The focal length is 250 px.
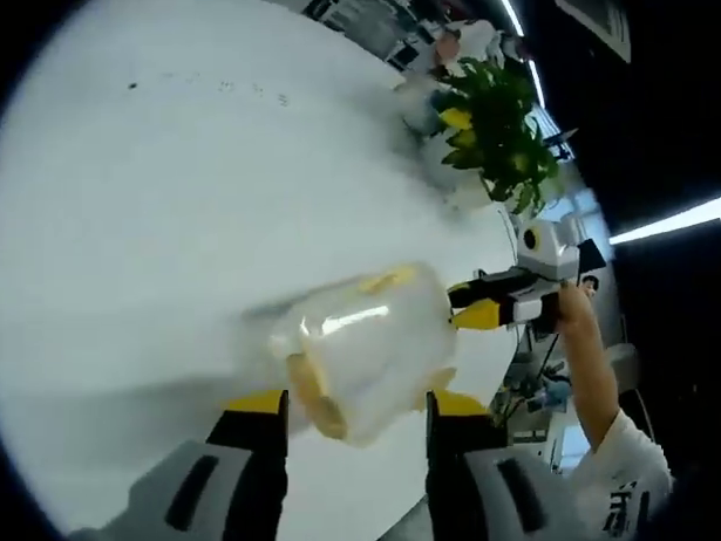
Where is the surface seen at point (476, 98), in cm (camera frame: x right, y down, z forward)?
(20.8, -31.1, 32.9)

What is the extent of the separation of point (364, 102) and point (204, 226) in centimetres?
43.3

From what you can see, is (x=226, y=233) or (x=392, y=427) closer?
(x=226, y=233)

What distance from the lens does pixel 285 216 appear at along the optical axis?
23.0 cm

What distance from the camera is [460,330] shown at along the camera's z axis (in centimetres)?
40.1

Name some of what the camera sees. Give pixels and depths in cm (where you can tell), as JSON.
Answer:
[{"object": "yellow latch", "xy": [311, 397]}, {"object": "potted plant", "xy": [498, 132], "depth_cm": 34.6}, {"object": "clear plastic food container", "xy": [364, 344]}, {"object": "white round table", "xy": [164, 198], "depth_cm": 14.9}]

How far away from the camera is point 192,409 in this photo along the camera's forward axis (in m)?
0.124

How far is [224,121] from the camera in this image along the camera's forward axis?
0.203 m

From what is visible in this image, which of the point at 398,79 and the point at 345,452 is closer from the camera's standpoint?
the point at 345,452

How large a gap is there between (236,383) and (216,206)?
0.479 ft

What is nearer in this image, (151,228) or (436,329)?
(151,228)

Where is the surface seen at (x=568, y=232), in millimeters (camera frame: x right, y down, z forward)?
(217, -42, 189)

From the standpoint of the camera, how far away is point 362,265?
283 millimetres

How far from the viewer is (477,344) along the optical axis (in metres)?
0.439

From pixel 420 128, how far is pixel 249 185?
1.748ft

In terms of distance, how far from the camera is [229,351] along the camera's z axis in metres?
0.159

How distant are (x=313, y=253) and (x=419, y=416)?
0.239 m

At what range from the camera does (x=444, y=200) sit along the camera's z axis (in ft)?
1.724
